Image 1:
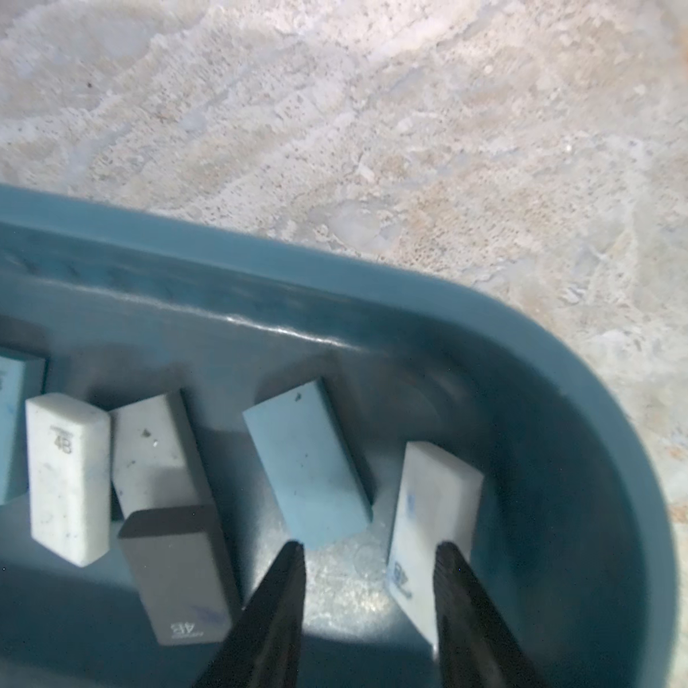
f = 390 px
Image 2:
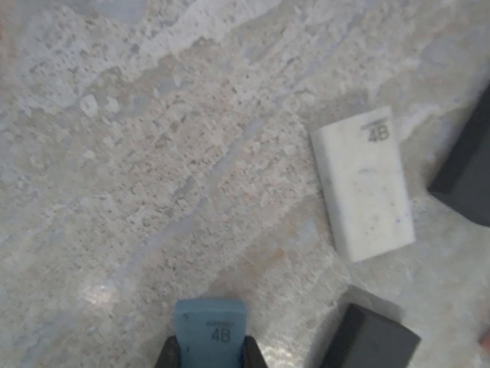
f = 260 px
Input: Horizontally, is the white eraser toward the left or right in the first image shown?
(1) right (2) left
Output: (2) left
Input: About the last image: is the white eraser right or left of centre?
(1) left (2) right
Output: (2) right
